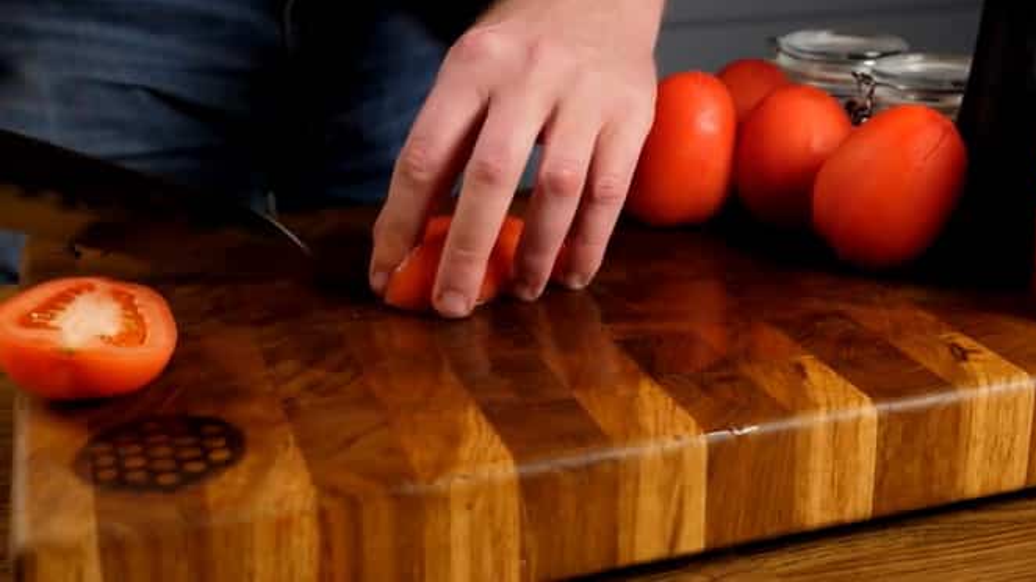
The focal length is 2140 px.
the whole red tomato at [891, 186] range from camera: 1.048 m.
nearer of the spot at pixel [841, 459] and the jar lid at [839, 46]: The spot at pixel [841, 459].
camera depth of the spot at pixel [1018, 161]: 1.063 m.
the spot at pixel [775, 330] camera depth: 0.999 m.
